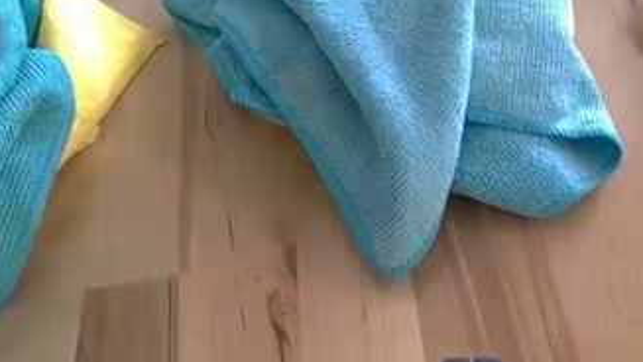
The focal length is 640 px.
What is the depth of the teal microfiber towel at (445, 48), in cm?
26.2
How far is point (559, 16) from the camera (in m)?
0.255
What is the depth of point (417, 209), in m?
0.227
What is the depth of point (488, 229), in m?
0.253
